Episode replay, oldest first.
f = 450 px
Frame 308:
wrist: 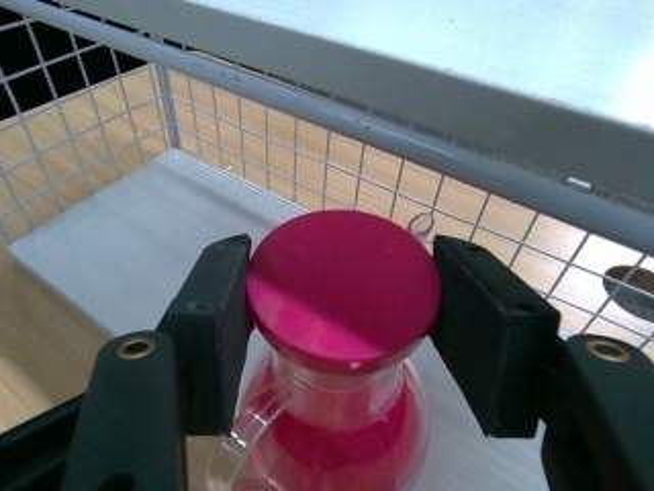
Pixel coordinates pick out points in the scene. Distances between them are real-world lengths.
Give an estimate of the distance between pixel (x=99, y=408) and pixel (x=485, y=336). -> 6.0 centimeters
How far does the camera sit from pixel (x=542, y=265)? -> 32.0 centimeters
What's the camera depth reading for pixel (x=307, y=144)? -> 42.2 centimeters
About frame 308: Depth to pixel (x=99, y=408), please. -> 5.3 centimeters
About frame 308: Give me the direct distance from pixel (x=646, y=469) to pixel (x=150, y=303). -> 25.2 centimeters
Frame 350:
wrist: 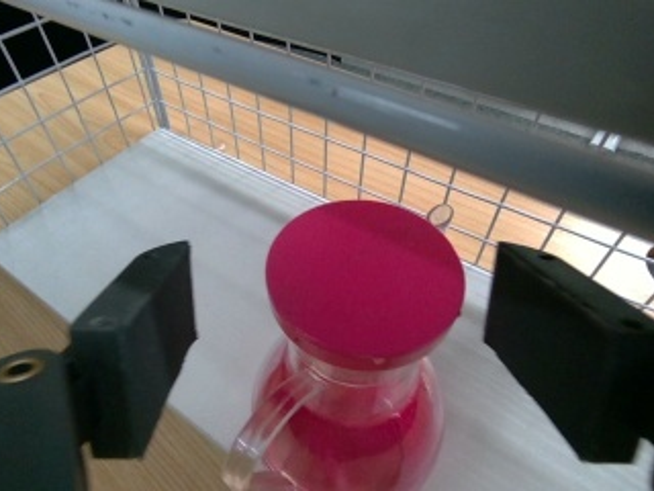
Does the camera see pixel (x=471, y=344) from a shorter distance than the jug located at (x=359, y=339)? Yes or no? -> no
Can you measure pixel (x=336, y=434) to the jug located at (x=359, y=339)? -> 4.5 centimeters
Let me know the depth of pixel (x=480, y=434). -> 19.1 centimeters
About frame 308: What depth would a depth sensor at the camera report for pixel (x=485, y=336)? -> 7.7 centimeters
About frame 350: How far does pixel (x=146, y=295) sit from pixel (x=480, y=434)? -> 16.8 centimeters
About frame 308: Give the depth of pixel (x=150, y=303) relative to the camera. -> 25.9 centimeters
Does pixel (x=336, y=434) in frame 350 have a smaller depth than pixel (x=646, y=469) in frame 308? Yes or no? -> no
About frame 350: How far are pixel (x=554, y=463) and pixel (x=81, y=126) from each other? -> 40.8 centimeters
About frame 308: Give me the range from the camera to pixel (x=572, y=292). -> 30.3 centimeters
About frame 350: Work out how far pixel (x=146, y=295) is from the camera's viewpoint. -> 7.3 centimeters
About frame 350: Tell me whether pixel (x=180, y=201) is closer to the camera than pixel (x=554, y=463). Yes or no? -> no
